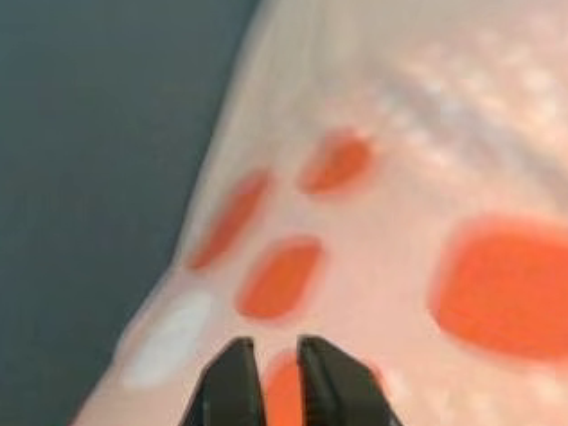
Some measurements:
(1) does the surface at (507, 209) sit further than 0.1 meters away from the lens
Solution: Yes
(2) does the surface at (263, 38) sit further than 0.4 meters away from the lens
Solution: Yes
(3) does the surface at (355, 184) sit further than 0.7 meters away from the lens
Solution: No
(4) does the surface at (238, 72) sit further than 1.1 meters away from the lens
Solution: No
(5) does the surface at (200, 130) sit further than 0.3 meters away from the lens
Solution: Yes
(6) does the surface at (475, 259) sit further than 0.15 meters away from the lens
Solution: Yes
